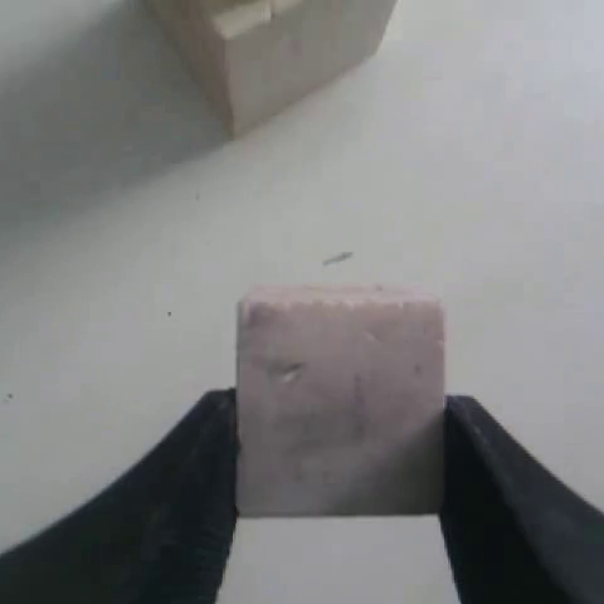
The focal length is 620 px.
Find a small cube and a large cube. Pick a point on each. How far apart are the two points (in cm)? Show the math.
Small cube: at (340, 386), depth ≈ 10.9 cm
Large cube: at (257, 53), depth ≈ 22.0 cm
Gap across the image ≈ 10.2 cm
Depth gap = 22.0 - 10.9 = 11.1 cm
Distance = √(gap across the image² + depth gap²) = √(10.2² + 11.1²) = 15.1 cm
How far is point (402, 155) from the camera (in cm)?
28.9
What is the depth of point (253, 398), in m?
0.11
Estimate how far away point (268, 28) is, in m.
0.21
